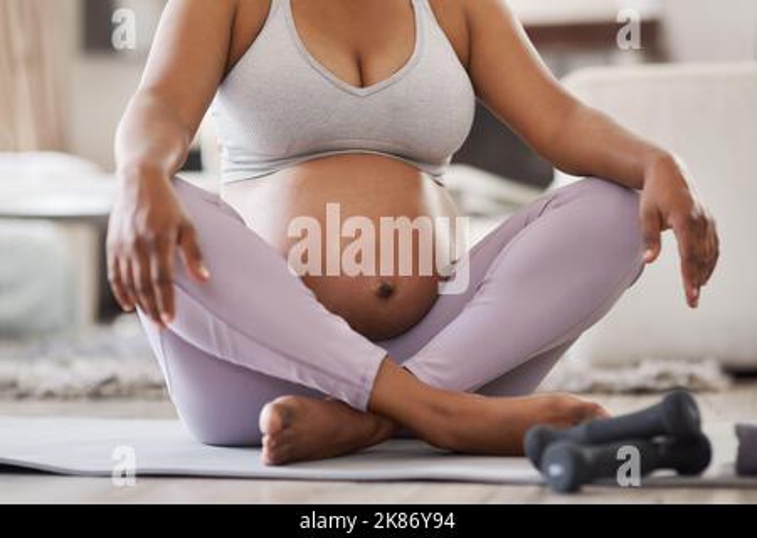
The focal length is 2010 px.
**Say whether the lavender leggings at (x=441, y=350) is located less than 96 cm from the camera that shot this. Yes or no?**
No

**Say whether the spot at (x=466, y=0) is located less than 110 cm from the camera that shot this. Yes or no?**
No

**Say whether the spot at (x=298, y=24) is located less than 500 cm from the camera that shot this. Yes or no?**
Yes

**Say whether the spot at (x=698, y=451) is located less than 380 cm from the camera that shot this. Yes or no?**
Yes

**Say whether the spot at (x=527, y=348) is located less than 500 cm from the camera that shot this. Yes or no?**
Yes

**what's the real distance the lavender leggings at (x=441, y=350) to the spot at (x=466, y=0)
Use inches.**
Just about 19.5 in.

